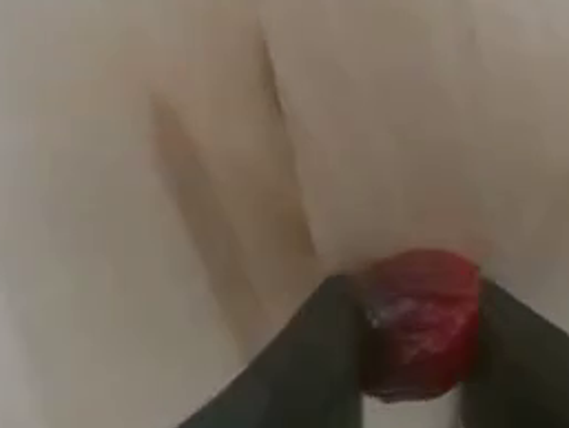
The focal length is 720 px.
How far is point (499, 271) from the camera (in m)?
0.104
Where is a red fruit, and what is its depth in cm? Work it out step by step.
Location: (426, 338)
Endpoints: (370, 325), (477, 325)
Size in pixels = 477 - 370 = 107 px
Real size ≈ 1.3 cm
Distance from the camera = focal length * real size / size in pixels = 720 * 1.3 / 107 = 8.7 cm
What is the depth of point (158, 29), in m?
0.093
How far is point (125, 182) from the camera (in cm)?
10.0
